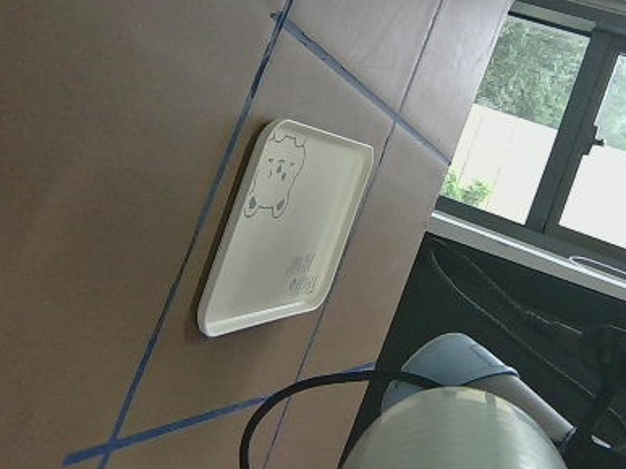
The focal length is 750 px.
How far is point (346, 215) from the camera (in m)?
0.984
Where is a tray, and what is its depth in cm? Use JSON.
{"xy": [300, 191], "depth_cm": 82.6}
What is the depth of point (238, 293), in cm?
76.6
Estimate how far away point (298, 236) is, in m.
0.869
